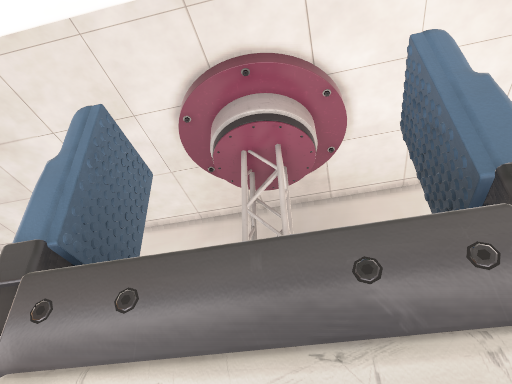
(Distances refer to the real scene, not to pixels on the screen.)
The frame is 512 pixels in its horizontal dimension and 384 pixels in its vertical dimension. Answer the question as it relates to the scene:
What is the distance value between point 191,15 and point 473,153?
1.027m

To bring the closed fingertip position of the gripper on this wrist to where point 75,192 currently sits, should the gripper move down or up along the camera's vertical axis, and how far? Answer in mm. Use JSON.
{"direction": "down", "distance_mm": 26}

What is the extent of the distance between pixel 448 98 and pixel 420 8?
3.523 ft

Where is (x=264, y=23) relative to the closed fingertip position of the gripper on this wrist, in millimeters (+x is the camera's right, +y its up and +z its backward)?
(22, 421, -872)

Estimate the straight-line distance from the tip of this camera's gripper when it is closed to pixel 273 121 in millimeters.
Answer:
961

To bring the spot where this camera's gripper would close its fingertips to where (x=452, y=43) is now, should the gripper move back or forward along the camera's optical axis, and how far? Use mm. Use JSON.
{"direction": "back", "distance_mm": 30}

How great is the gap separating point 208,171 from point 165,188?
10.06 inches

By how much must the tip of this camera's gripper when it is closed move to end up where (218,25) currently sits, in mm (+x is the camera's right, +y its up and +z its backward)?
(-101, 416, -873)

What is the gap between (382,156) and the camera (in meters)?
1.446

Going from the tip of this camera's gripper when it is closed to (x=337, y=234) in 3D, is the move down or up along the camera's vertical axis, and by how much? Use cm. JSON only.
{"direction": "down", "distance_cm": 3.4}

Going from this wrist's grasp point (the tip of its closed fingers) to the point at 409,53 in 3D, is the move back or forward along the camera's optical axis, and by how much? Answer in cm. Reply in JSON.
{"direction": "back", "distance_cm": 2.2}

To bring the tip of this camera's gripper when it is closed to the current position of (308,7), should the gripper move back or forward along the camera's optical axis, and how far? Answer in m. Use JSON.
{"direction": "forward", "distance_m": 0.842}

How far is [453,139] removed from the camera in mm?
86

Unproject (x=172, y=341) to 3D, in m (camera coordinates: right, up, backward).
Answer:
(-0.014, -0.025, -0.063)

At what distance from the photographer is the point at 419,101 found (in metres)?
0.107

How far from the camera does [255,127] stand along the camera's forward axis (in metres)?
1.084

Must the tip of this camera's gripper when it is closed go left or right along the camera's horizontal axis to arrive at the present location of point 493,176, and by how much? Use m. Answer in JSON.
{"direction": "right", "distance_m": 0.046}

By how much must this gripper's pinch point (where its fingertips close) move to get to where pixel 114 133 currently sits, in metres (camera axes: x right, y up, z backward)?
(-0.048, -0.006, 0.002)

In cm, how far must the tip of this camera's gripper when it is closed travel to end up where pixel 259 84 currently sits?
101.6

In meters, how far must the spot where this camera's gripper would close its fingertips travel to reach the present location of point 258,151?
1.042
